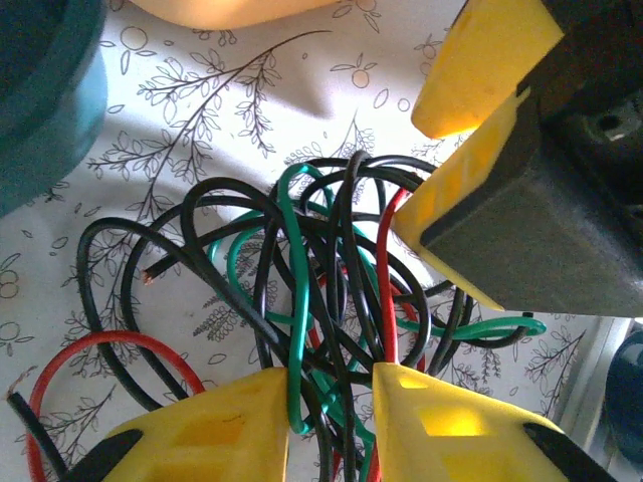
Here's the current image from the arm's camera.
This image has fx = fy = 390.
hand lateral shift for the teal bin at pixel <52, 67> - Left: 53 millimeters
the teal bin at pixel <52, 67> camera distance - 73 millimeters
